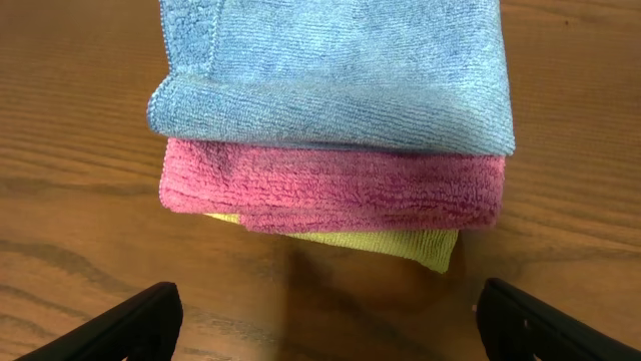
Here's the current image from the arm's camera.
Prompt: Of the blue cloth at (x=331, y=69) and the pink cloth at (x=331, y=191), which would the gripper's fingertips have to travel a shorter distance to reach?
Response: The pink cloth.

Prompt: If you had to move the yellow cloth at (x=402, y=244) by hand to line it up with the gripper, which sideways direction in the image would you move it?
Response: Left.

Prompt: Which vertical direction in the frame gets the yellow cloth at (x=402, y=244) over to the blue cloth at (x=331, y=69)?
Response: Up.

